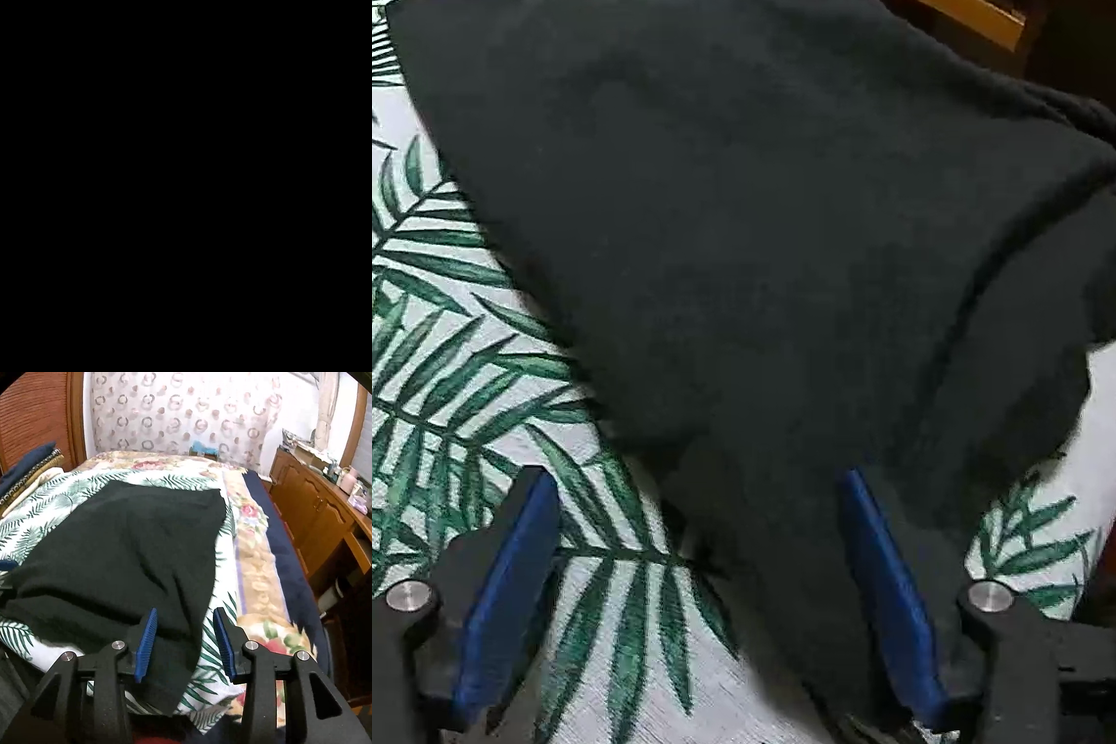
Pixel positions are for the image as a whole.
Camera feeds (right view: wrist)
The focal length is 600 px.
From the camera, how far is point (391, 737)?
49 millimetres

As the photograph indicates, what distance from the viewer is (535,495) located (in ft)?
0.335

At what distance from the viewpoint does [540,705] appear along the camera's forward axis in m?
0.100

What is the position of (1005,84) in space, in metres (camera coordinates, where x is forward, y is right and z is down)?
(0.227, 0.117, -0.123)

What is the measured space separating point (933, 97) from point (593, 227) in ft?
0.501

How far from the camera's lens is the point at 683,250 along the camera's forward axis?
15.6 cm

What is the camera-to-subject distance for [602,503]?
12.9 cm

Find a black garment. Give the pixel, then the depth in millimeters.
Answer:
(764, 183), 176 millimeters

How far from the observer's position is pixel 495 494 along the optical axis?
12.4 centimetres

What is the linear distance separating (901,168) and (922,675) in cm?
16.6

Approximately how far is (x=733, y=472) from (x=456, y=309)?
0.088 metres

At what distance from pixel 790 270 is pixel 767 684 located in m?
0.101

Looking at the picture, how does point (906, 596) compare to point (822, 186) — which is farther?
point (822, 186)

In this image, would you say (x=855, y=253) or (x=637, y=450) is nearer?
(x=637, y=450)

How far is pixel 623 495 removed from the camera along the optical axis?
5.19 inches

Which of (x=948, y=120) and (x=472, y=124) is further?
(x=948, y=120)

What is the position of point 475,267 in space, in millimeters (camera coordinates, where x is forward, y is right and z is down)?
(159, -76, -29)

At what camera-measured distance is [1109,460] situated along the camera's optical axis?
0.556ft
